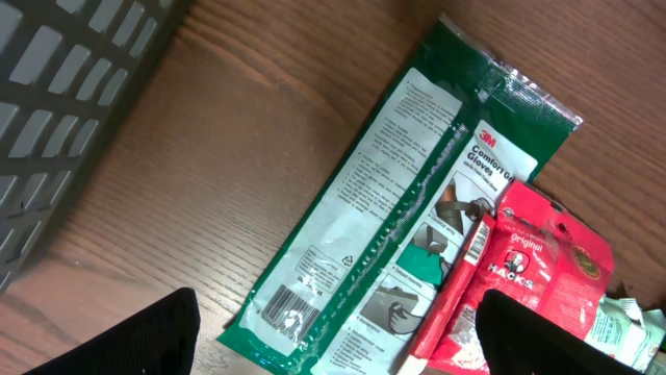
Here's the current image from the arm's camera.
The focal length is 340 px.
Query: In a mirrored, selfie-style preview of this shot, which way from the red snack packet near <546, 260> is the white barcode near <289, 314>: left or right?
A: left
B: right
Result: B
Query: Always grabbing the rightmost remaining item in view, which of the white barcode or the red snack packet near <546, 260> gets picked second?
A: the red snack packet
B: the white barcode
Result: B
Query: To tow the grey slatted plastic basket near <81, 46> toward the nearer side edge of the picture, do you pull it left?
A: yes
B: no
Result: A
